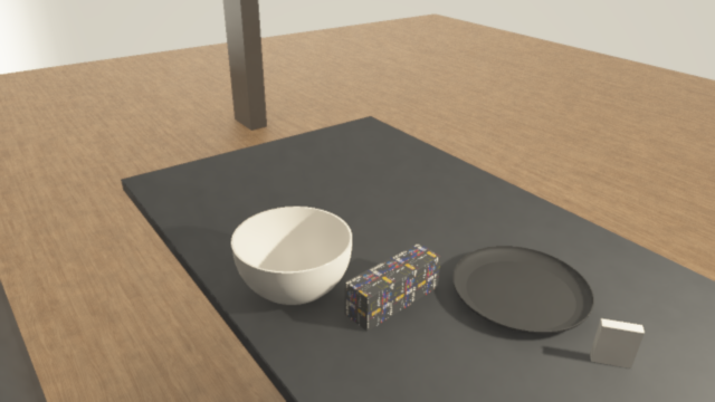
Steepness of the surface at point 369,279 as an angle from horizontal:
0 deg
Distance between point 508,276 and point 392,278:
23.2 cm
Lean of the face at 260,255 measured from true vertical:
34 deg
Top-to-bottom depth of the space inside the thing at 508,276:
1.8 cm
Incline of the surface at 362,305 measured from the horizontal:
90 deg
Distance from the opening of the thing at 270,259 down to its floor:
9.8 cm
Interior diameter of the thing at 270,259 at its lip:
18.2 cm
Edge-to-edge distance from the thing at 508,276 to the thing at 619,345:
3.6 cm
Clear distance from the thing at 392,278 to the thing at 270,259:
1.6 cm
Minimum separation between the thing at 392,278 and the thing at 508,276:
2.4 cm
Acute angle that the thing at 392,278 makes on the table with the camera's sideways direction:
42 deg
